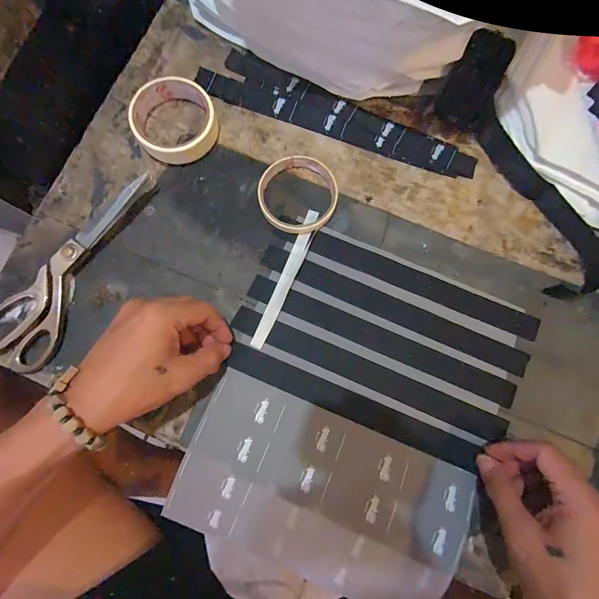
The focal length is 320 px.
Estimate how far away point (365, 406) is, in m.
0.31
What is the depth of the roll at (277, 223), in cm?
35.2
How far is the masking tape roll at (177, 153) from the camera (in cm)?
35.3
